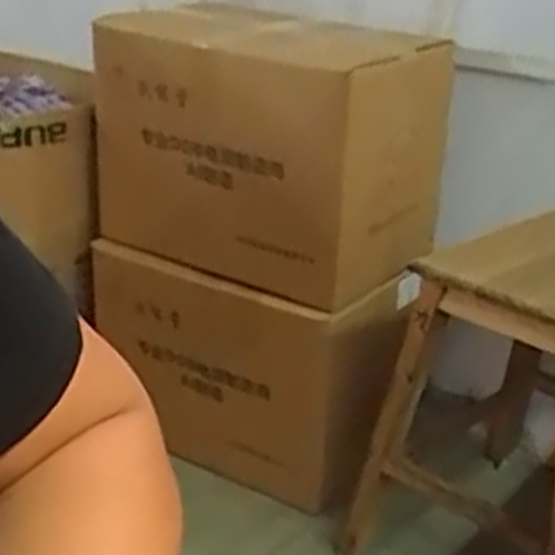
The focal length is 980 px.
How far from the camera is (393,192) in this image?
1445 mm

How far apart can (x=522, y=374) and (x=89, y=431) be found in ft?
4.642

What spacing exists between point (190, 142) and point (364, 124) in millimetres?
266

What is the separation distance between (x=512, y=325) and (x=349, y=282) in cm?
35.1

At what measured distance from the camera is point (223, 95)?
1.385 m

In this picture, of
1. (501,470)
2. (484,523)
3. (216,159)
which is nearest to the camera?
(484,523)

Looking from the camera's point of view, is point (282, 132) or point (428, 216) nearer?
point (282, 132)

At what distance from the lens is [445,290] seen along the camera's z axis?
4.041ft

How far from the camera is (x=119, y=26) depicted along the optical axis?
4.799ft

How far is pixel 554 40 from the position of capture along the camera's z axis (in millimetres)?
1526

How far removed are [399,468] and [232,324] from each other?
1.166 feet

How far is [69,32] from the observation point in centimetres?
186.8

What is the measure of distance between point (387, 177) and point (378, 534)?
1.791 feet

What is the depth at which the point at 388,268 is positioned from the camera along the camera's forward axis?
146.7cm

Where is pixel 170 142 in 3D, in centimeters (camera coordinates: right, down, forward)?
(-15.9, -19.9, 147.8)

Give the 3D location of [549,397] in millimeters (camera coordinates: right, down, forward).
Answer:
(460, 203, 1634)

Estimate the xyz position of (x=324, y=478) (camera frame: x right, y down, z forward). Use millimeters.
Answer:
(72, 309, 1491)

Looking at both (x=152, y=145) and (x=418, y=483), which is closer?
(x=418, y=483)

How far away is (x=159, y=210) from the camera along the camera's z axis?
153.1cm

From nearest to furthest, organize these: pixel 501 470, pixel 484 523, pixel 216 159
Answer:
pixel 484 523 → pixel 216 159 → pixel 501 470

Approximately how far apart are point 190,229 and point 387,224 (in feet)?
0.980

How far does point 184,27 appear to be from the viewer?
1401 millimetres

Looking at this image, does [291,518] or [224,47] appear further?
[291,518]
